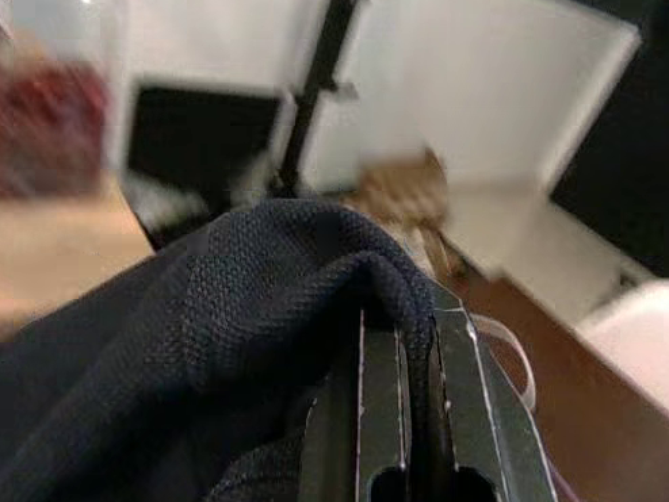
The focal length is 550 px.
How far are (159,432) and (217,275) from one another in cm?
2.8

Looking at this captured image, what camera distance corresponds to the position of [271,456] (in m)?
0.08

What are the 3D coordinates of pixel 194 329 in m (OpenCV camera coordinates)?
(-0.021, 0.012, 0.086)

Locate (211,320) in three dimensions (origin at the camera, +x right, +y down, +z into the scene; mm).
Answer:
(-19, 11, 87)

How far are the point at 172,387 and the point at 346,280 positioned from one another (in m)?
0.03

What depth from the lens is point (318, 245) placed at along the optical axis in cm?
10.0

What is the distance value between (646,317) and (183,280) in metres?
0.87

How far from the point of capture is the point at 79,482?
0.310 feet

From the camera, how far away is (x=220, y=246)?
0.10m

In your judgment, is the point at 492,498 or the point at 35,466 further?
the point at 35,466

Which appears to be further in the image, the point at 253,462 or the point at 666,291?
the point at 666,291

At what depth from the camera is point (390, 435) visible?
6.7cm

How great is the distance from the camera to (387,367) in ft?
0.25

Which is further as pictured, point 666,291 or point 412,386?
point 666,291

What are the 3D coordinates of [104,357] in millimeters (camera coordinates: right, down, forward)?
(-39, 18, 96)

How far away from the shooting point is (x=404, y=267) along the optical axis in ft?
0.29

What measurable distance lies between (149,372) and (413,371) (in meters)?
0.04

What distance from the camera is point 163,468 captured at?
98 mm

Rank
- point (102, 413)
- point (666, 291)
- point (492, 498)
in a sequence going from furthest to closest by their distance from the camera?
point (666, 291), point (102, 413), point (492, 498)

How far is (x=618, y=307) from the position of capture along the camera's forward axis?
0.85 meters

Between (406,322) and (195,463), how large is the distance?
0.05 metres

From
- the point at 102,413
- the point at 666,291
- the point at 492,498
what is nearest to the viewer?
the point at 492,498

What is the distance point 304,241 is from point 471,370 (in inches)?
1.55
